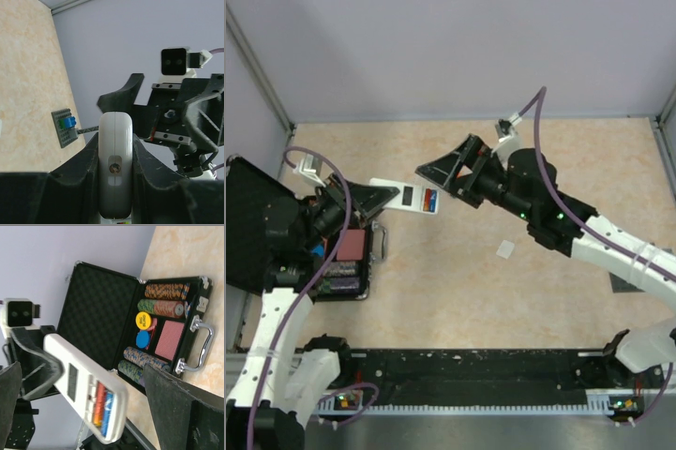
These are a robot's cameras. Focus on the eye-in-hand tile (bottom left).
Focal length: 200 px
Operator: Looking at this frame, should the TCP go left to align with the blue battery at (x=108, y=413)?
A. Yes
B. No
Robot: B
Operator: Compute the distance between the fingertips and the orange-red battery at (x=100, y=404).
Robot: 4 cm
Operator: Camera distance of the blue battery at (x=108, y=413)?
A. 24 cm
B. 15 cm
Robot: B
